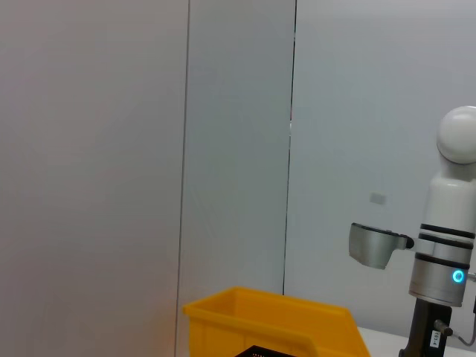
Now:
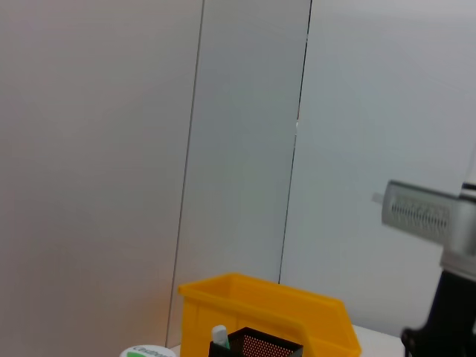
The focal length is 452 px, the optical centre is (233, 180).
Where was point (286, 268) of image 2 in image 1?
[289, 272]
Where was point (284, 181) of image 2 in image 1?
[281, 185]
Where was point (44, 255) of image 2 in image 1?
[45, 288]
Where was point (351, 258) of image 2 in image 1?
[353, 259]
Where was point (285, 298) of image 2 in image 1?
[290, 309]
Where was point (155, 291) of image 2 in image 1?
[160, 311]
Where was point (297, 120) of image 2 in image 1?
[291, 121]
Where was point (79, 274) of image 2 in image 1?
[81, 304]
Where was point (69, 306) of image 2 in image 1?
[74, 336]
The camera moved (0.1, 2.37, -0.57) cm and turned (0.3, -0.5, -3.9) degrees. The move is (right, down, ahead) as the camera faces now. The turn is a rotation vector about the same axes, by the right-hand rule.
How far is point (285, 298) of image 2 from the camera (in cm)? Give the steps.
In image 1: (290, 309)
Lens distortion: small
With the camera's turn undone = (290, 309) rotated by (-0.3, 0.5, 3.9) degrees = (285, 315)
Disparity in y = 315 - 298 = 17 px
Pixels from centre = 315 - 180 = 135 px
Depth = (focal length × move down - pixels from centre × move ahead) / disparity = (452 × 2.37 - 135 × (-0.57)) / 17 = (1071.24 - (-76.95)) / 17 = 1148.19 / 17 = 67.5 cm
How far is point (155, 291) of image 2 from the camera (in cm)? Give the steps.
In image 1: (160, 311)
Lens distortion: small
With the camera's turn undone = (160, 311) rotated by (-0.3, 0.5, 3.9) degrees = (155, 308)
Disparity in y = 308 - 291 = 17 px
Pixels from centre = 308 - 180 = 128 px
Depth = (focal length × move down - pixels from centre × move ahead) / disparity = (452 × 2.37 - 128 × (-0.57)) / 17 = (1071.24 - (-72.96)) / 17 = 1144.2 / 17 = 67.3 cm
